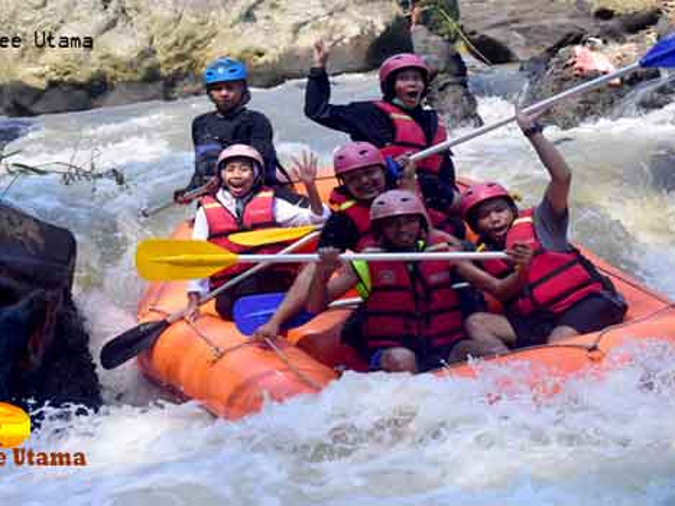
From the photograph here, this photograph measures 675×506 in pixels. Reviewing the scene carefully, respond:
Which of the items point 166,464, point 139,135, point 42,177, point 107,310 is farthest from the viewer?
point 139,135

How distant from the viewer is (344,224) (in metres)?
8.67

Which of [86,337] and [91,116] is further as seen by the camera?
[91,116]

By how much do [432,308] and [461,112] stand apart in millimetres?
11102

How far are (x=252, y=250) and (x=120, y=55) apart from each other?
1364cm

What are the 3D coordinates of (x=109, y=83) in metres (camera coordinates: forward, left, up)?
(23.24, 2.23, 1.66)

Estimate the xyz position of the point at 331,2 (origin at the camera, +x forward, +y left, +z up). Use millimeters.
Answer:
(24611, 60, 2596)

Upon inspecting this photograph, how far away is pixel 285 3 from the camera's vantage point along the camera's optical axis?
80.0 ft

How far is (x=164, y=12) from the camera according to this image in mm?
23692

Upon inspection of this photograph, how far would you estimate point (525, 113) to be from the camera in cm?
806

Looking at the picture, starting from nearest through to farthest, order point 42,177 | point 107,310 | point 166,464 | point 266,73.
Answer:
point 166,464
point 107,310
point 42,177
point 266,73

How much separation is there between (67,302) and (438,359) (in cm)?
209

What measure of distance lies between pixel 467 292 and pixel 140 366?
7.05 feet

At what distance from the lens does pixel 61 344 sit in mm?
9536

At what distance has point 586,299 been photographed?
336 inches

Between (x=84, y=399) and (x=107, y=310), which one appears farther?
(x=107, y=310)

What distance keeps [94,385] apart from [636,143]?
284 inches

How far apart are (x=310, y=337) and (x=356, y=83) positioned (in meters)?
14.3

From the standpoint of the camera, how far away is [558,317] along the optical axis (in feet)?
27.9

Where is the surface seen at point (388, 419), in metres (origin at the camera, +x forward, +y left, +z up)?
(7.60, -0.16, -0.53)

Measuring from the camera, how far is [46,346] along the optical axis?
9.31 metres

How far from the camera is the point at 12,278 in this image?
8865 millimetres

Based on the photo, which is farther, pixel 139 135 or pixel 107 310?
pixel 139 135
